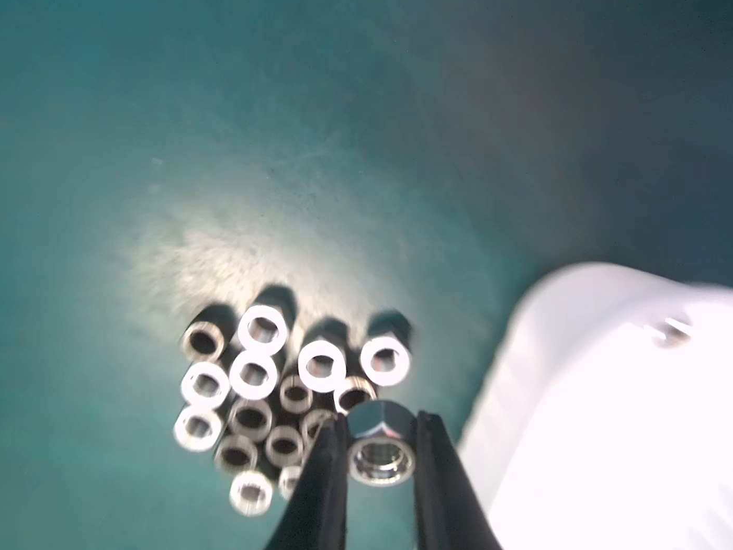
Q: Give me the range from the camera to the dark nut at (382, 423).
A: 8.2 centimeters
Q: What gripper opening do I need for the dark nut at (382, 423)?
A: 1.5 centimeters
